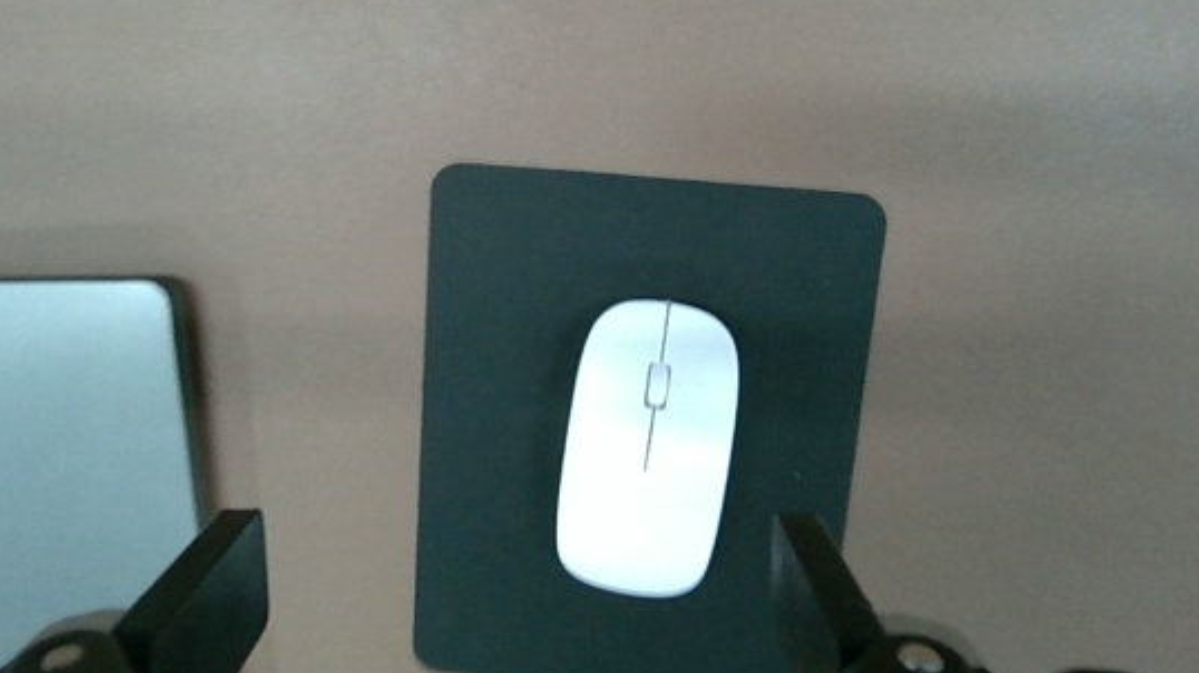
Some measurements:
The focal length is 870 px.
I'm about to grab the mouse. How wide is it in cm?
5.8 cm
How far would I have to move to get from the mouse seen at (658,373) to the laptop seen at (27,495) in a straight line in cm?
25.7 cm
